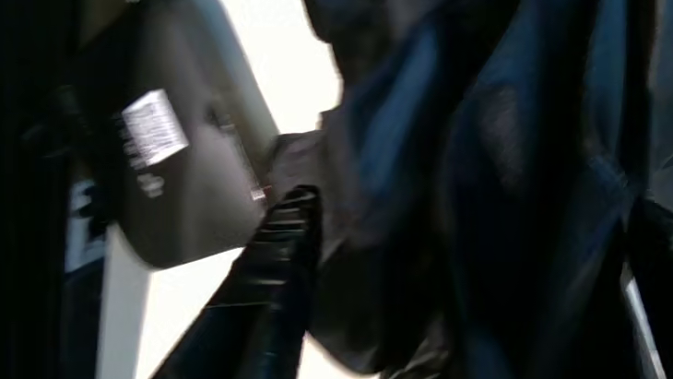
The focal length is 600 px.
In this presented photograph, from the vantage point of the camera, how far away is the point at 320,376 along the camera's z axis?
31.7cm

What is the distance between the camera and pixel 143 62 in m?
0.252

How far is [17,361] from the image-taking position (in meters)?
0.389

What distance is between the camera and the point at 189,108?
252mm

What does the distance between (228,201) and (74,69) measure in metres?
0.086

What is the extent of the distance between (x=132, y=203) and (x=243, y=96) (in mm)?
79

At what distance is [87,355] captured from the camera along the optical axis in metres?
0.432

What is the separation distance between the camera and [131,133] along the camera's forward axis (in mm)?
270

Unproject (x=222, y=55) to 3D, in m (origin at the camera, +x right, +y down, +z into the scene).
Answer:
(-0.044, -0.053, 0.252)

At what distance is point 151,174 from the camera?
275 millimetres

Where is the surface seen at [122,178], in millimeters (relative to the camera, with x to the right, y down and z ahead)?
(-95, -4, 284)

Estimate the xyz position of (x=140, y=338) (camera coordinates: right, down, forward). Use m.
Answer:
(-0.117, 0.091, 0.370)

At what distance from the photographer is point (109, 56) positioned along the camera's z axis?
10.20 inches

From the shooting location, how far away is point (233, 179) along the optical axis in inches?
10.12

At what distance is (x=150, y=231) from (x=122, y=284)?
0.089 meters
